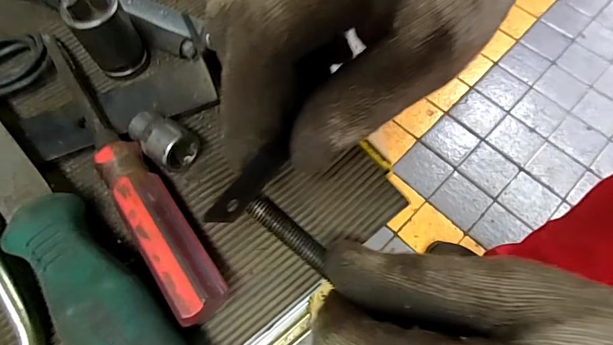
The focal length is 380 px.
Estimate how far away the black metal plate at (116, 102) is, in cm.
18.6
